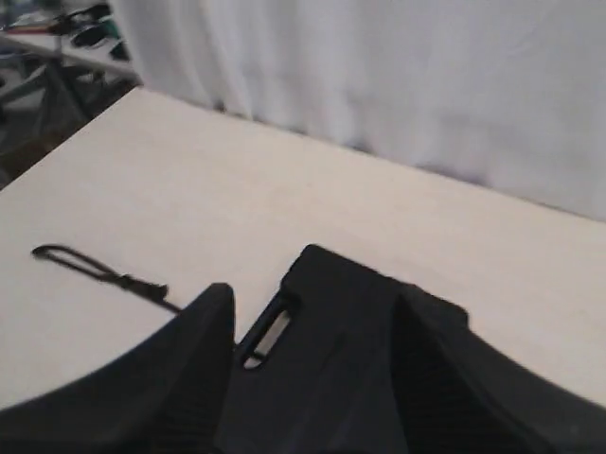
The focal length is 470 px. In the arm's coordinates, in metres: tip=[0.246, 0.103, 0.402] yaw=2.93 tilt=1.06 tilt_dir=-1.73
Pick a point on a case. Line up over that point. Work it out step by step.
Case: pixel (350, 331)
Going straight down, the gripper lands: below the picture
Gap right in the picture ≈ 0.029 m
Gap up in the picture ≈ 0.176 m
Picture right, in the arm's axes = (cos(yaw), sin(yaw)) = (cos(2.93), sin(2.93)) = (-0.978, 0.210)
Picture up, in the arm's axes = (-sin(yaw), cos(yaw)) = (-0.210, -0.978)
Move = gap right · picture right + gap up · picture up = 0.029 · (-0.978, 0.210) + 0.176 · (-0.210, -0.978) = (-0.065, -0.166) m
New position = tip + move = (0.246, 0.103) + (-0.065, -0.166) = (0.181, -0.063) m
Length of the move = √((-0.065)² + (-0.166)²) = 0.178 m
Lined up to begin with (within 0.02 m)? 0.178 ≥ 0.02, so no
